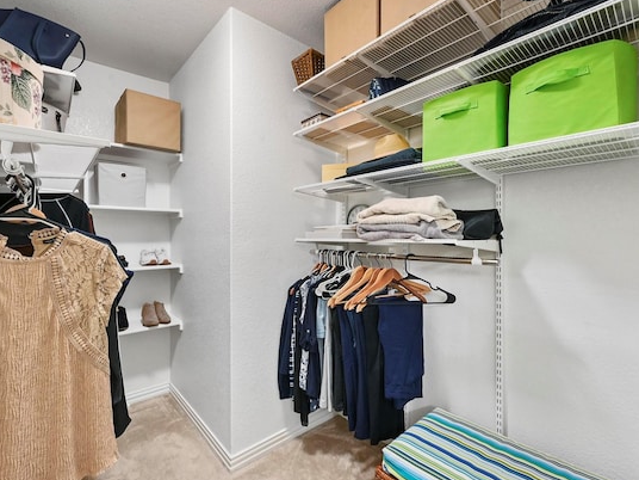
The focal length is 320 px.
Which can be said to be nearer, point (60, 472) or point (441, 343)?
point (60, 472)

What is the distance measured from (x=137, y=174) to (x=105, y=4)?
3.15 feet

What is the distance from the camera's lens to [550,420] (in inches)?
54.2

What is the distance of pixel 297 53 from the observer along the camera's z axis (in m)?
2.02

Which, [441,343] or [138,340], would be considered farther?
[138,340]

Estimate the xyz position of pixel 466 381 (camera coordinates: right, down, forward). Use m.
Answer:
(0.71, 0.69, 1.63)

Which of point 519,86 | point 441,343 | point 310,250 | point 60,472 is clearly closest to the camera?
point 60,472

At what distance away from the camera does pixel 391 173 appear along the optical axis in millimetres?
1457

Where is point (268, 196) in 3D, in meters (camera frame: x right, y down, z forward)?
(-0.30, -0.26, 1.86)

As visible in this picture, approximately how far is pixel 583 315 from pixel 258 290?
57.4 inches

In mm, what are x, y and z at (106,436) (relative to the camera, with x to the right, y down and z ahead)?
(-669, 613, 969)

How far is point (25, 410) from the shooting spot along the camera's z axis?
828 millimetres

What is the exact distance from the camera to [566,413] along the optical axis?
1.34 m

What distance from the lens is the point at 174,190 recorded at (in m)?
2.38

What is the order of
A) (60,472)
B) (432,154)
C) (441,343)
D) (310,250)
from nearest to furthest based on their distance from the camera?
(60,472), (432,154), (441,343), (310,250)

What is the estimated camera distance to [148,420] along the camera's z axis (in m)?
2.10

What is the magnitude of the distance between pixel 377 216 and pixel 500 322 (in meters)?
0.72

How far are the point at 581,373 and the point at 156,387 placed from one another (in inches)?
103

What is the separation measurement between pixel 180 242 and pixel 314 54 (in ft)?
5.05

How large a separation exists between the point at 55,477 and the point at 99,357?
1.10 feet

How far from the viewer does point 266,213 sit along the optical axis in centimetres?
185

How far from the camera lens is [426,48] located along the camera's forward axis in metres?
1.46

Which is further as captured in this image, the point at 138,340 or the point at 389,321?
the point at 138,340
